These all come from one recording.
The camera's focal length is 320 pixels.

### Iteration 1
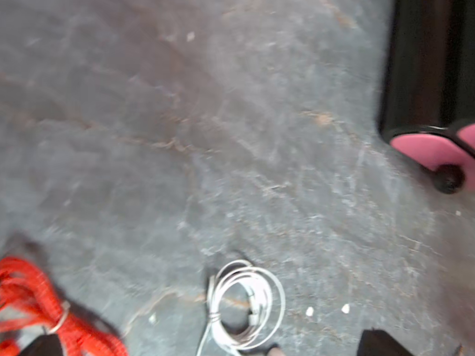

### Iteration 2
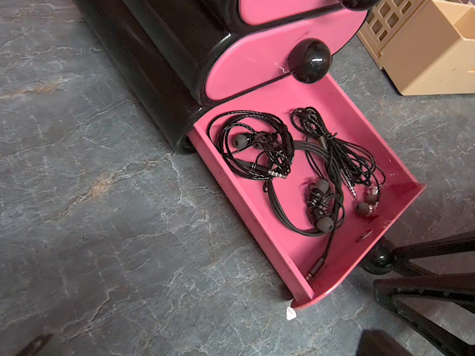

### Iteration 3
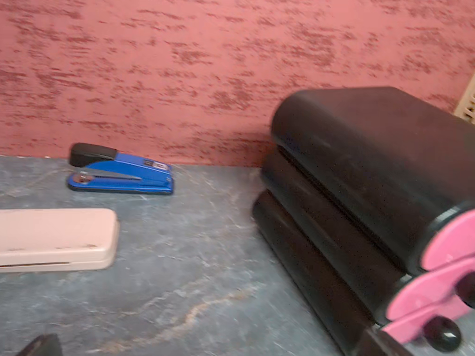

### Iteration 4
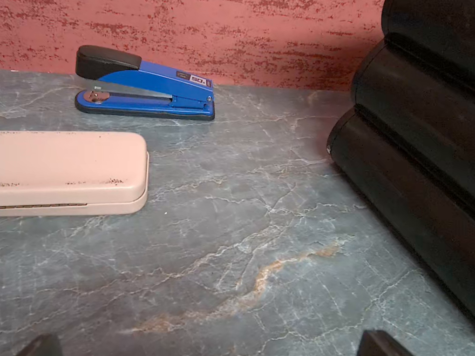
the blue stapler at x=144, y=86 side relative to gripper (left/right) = Left.
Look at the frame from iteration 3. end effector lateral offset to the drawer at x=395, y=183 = 142 mm to the right.
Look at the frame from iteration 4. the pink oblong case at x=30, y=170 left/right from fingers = 137 mm to the left.
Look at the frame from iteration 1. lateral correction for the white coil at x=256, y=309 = Right.
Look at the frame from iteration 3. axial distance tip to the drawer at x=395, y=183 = 149 mm.
